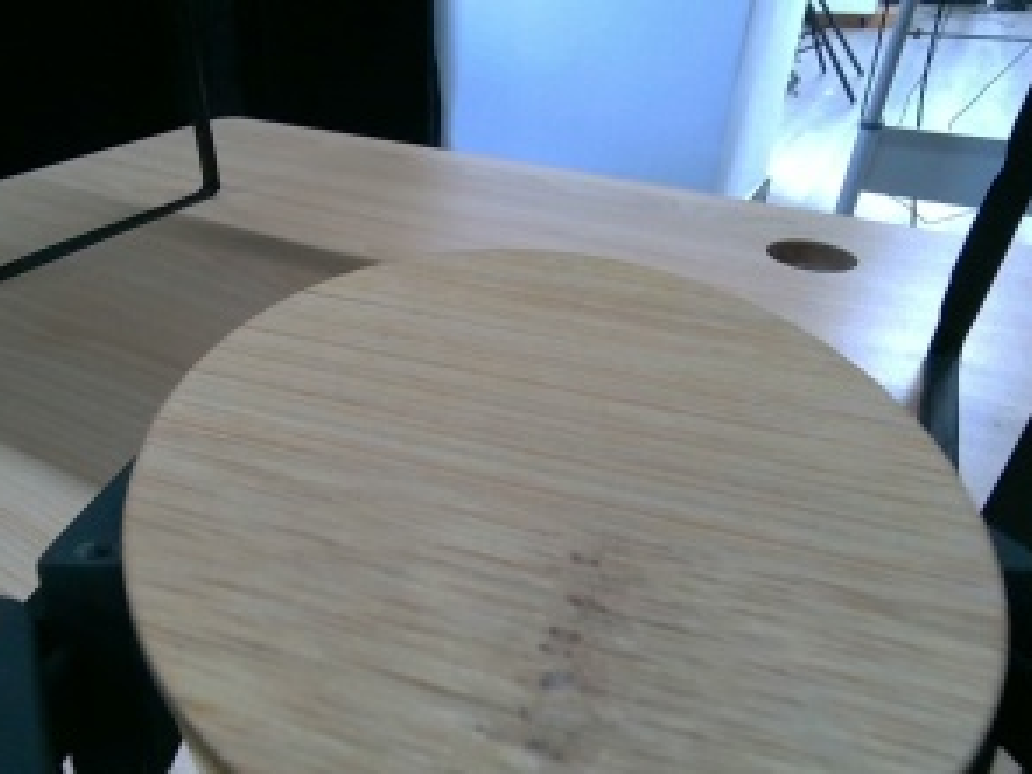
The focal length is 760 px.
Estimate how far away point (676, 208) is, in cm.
51.7
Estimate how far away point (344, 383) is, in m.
0.080
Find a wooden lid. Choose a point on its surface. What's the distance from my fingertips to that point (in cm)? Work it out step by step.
Where the fingertips would meet: at (487, 463), depth: about 11.2 cm
Wooden lid: at (568, 590), depth: about 6.2 cm
Ahead = object depth - fingertip depth = 6.2 - 11.2 = -5.0 cm
Right of the fingertips: about 0.3 cm
Down from the fingertips: about 0.7 cm
Total distance = sqrt(ahead^2 + right^2 + down^2) = sqrt((-5.0)^2 + 0.3^2 + 0.7^2) = 5.1 cm
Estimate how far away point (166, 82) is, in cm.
150.2
